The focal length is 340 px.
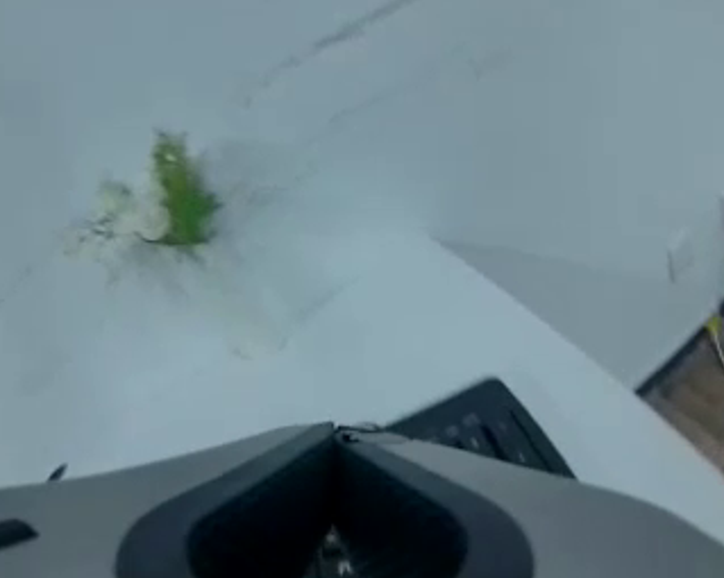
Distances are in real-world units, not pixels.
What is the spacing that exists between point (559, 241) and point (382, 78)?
43.2 cm

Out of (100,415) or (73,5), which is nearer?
(73,5)

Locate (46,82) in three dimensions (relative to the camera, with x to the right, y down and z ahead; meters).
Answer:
(-0.463, -0.298, 0.331)

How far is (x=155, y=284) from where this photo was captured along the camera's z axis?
0.486m

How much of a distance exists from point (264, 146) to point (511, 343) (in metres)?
0.396

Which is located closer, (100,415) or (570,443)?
(570,443)

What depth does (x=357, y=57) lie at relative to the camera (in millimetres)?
420

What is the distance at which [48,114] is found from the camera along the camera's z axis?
1.154 ft

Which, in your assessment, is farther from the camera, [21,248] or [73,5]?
[21,248]

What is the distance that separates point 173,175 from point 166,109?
132mm

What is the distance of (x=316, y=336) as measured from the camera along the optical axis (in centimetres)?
47.2

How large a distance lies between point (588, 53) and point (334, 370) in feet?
2.219

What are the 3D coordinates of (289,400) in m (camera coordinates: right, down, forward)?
(-0.084, 0.133, 0.393)

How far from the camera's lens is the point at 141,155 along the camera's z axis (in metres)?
0.411

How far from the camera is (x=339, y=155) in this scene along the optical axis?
46.8 centimetres

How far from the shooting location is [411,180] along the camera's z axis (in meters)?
0.504

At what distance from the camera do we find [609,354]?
744 mm
